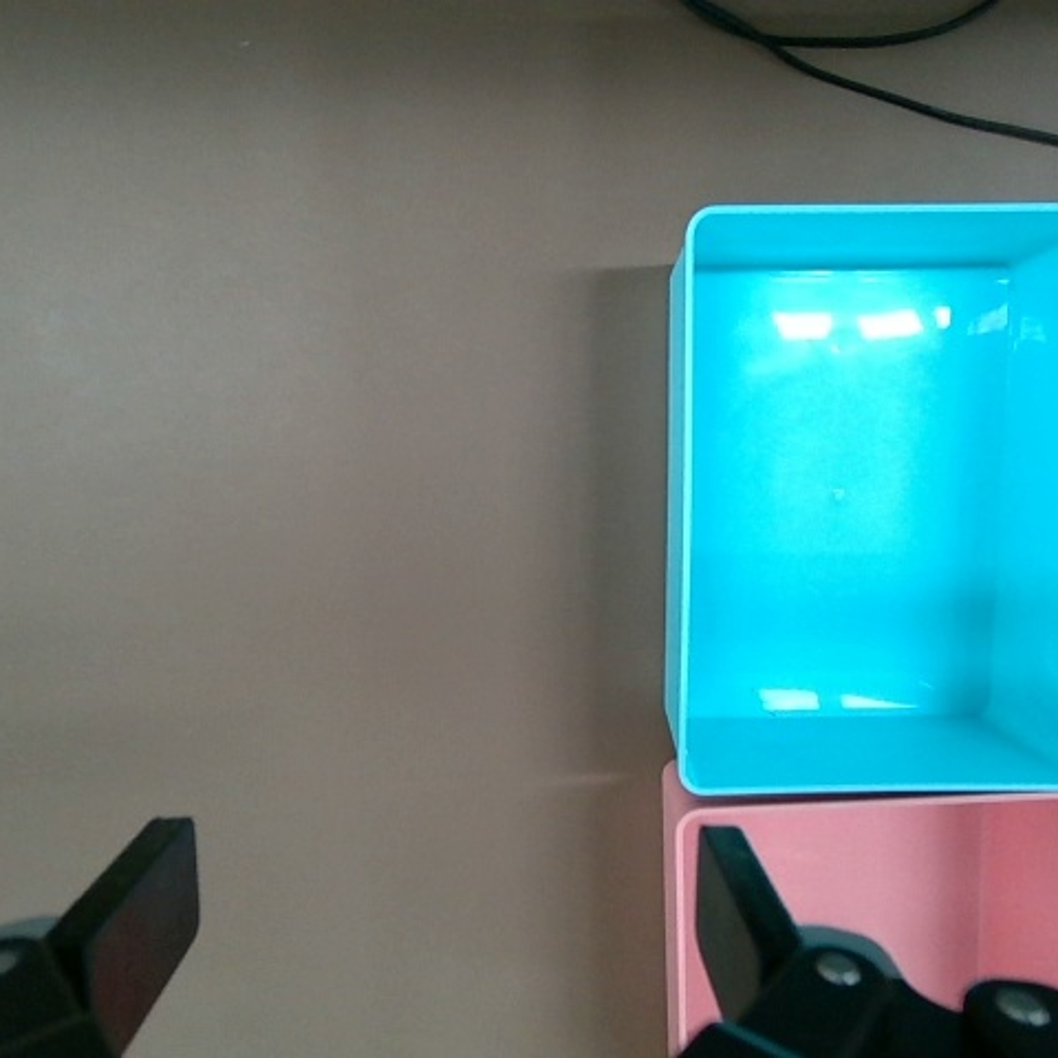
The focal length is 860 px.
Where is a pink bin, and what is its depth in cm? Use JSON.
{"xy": [973, 887], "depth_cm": 58.4}
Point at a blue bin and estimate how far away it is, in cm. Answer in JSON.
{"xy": [904, 375], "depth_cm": 55.1}
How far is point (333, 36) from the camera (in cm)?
53.0
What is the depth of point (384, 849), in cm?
59.1
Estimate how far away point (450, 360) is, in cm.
55.3
